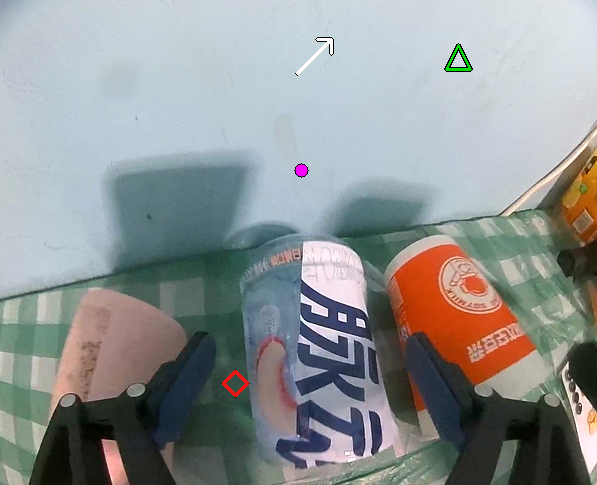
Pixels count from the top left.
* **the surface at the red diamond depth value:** 5.8 in
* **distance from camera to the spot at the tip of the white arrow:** 4.0 in
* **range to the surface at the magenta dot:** 6.6 in
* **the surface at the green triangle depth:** 4.4 in
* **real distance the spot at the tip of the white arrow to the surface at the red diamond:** 7.7 in
